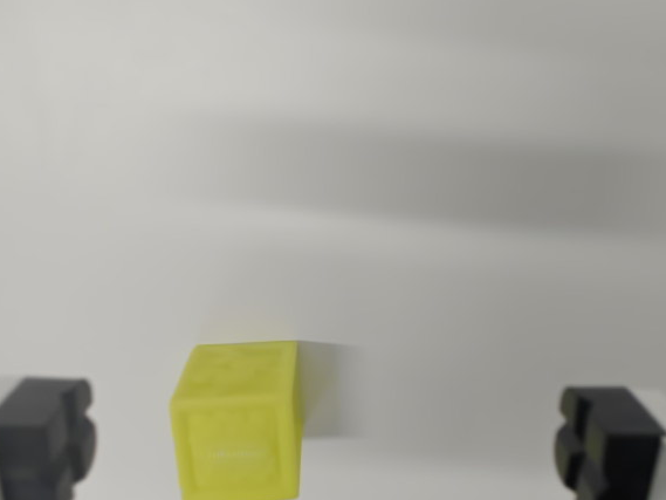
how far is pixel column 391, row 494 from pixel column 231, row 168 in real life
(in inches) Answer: Best guess: 8.2 inches.
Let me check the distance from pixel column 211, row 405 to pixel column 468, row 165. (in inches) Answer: 6.5 inches
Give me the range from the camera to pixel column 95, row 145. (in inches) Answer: Approximately 11.1 inches.
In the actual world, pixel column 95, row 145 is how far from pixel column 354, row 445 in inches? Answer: It comes to 8.2 inches.
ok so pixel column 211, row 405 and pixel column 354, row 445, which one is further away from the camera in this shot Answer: Probably pixel column 354, row 445.
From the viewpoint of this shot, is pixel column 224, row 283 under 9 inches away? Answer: no
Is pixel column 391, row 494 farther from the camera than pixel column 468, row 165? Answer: yes
